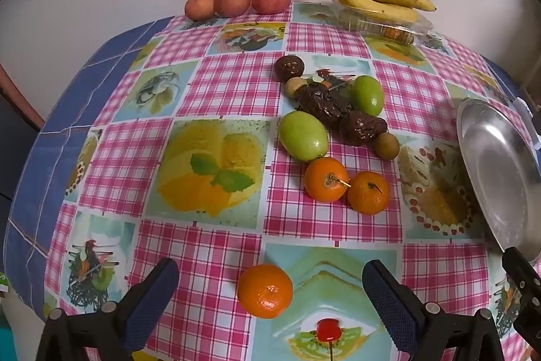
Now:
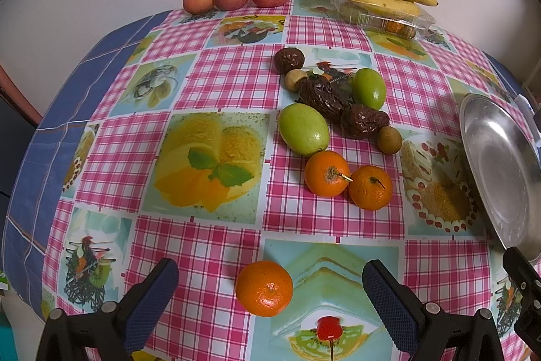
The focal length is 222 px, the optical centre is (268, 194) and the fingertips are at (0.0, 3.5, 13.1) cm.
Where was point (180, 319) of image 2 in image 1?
[182, 321]
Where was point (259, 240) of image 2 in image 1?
[260, 244]
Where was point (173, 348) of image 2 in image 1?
[175, 350]
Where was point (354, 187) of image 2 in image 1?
[352, 192]
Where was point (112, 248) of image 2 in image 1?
[115, 251]
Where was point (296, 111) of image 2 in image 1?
[295, 119]
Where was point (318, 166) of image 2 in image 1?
[318, 172]
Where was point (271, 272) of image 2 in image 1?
[271, 275]
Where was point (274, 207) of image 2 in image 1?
[274, 212]
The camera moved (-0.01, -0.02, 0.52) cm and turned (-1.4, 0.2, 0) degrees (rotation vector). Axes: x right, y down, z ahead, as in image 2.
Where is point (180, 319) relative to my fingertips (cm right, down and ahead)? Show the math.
In image 1: (182, 321)
Lens distortion: too large to triangulate
Depth by eye ≈ 15.2 cm
Right of the camera ≈ -7.3 cm
Down from the camera ≈ 10.3 cm
Offset = (right, down, depth) - fingertips = (-7.3, 10.3, 15.2) - (0.0, 3.5, 13.1) = (-7.3, 6.8, 2.1) cm
If I closed now, would that point be between the fingertips? no
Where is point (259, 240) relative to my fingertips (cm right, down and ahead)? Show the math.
In image 1: (260, 244)
Lens distortion: small
Without the rotation = (260, 244) rotated by (1.4, -0.2, 0) degrees = (259, 238)
Parallax in y = 238 - 240 = -2 px, too small to triangulate
Depth by eye ≈ 17.4 cm
Right of the camera = (x - centre x) · depth / focal length = (259 - 268) · 17.4 / 222 = -0.7 cm
Down from the camera = (y - centre y) · depth / focal length = (240 - 194) · 17.4 / 222 = 3.6 cm
Offset = (right, down, depth) - fingertips = (-0.7, 3.6, 17.4) - (0.0, 3.5, 13.1) = (-0.7, 0.1, 4.3) cm
If I closed now, would that point be between the fingertips? no
